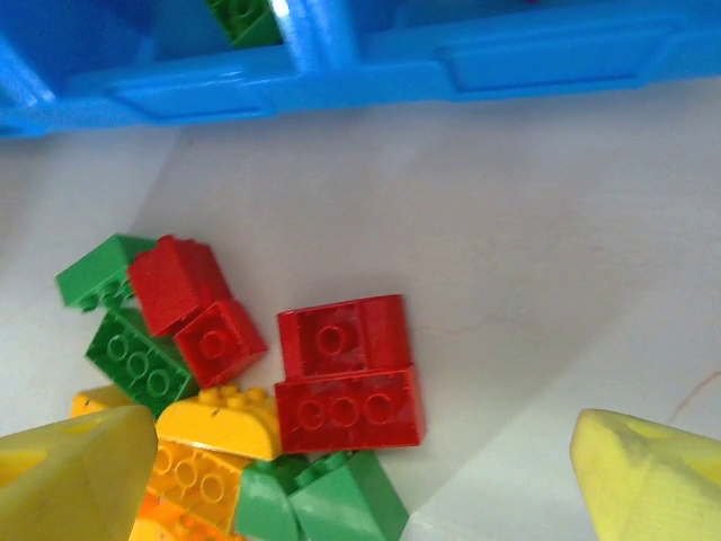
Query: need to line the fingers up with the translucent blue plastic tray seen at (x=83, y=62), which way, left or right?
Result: left
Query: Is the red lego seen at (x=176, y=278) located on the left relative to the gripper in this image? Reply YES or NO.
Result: YES
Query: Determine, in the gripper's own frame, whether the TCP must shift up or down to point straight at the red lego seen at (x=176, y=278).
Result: down
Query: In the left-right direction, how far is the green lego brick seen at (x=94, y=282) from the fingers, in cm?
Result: 14.0 cm left
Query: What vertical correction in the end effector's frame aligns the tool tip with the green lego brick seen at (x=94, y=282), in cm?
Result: 3.6 cm down
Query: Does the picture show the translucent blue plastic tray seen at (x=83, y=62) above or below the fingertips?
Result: above
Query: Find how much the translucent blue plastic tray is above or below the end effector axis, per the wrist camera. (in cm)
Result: 6.7 cm up
